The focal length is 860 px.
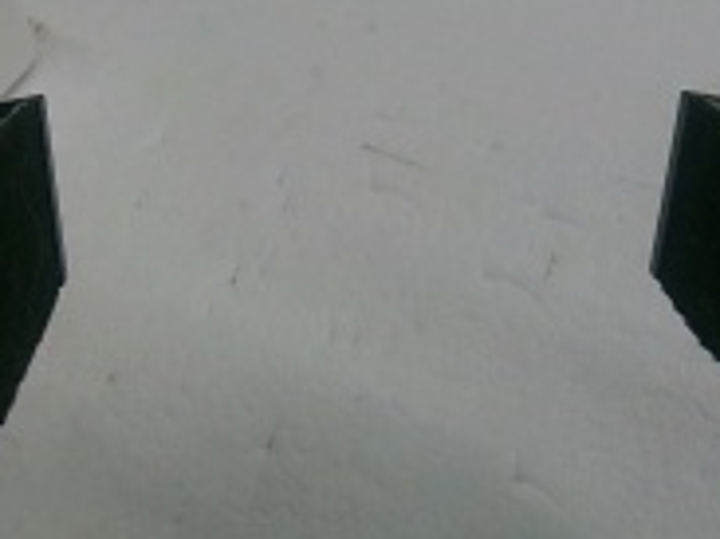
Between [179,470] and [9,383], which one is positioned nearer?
[9,383]

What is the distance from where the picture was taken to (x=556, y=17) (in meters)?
0.21

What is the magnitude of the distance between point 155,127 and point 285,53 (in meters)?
0.04

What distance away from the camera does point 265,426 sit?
0.14 meters

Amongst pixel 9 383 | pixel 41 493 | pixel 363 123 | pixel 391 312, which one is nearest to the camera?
pixel 9 383

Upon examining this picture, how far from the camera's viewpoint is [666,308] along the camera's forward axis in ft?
0.51

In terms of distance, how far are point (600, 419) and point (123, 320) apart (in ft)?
0.27

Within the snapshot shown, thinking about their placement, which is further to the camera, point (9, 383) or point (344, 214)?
point (344, 214)

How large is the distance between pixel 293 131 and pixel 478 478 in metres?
0.08

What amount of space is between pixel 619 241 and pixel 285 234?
63 millimetres

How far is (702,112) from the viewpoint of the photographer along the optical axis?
0.328ft

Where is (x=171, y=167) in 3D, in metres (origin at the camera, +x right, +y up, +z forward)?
(-0.039, 0.021, 0.174)

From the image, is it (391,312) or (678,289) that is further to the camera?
(391,312)

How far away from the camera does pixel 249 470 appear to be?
5.24 inches

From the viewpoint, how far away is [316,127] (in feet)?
0.60

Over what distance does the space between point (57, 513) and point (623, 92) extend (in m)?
0.14

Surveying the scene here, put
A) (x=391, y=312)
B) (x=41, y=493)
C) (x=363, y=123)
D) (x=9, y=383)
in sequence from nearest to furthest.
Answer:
(x=9, y=383) → (x=41, y=493) → (x=391, y=312) → (x=363, y=123)

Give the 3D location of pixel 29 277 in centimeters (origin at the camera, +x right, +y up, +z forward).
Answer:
(-3.9, -0.1, 9.8)

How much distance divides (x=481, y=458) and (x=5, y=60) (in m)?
0.13

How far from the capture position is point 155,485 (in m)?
0.13

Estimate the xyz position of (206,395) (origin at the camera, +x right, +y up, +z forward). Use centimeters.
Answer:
(-2.5, -2.0, 14.1)

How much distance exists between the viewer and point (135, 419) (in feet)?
0.45

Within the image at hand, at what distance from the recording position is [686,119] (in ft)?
0.34
